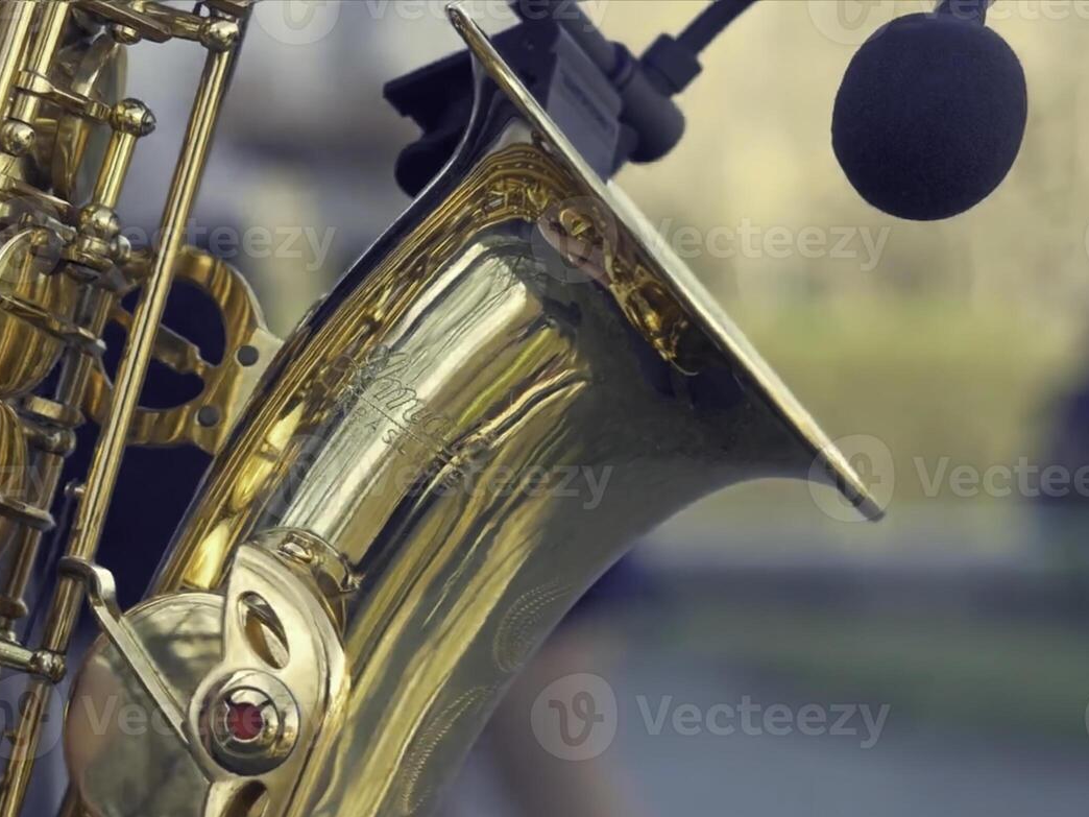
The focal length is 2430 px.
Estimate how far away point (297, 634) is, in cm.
42.4
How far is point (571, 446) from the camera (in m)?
0.467
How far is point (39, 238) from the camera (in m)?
0.458
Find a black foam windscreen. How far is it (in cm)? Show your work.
Location: (930, 117)
Edges: (885, 211), (973, 22)
Apparent size = sqrt((973 - 885)**2 + (211 - 22)**2) = 208 px
Real size ~ 3.8 cm
Depth = focal length * real size / apparent size = 2430 * 3.8 / 208 = 44.4 cm
